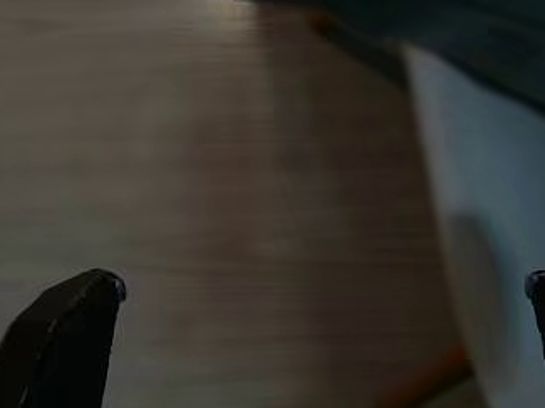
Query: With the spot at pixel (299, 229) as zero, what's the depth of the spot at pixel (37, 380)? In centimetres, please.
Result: -53.1
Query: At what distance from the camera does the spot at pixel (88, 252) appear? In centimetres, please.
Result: 62.8
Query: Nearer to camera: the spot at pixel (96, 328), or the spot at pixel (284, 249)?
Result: spot at pixel (96, 328)
